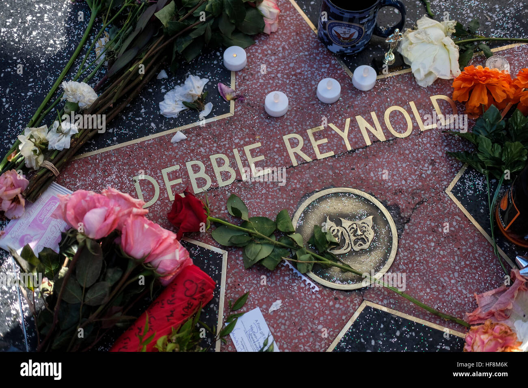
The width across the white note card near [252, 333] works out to 57mm.
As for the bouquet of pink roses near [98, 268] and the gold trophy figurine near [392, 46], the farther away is the gold trophy figurine.
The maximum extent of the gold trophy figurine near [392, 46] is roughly 61mm.
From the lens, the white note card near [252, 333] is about 883mm away.
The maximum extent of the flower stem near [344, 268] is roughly 420mm.
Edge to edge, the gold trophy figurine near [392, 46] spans 21mm.
